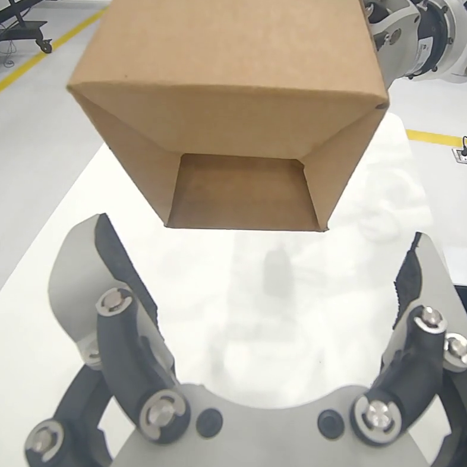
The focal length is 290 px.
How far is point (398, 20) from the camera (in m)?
0.187
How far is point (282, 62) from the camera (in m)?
0.070
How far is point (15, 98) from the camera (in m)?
1.611
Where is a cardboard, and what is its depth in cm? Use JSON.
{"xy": [230, 79], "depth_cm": 6.6}
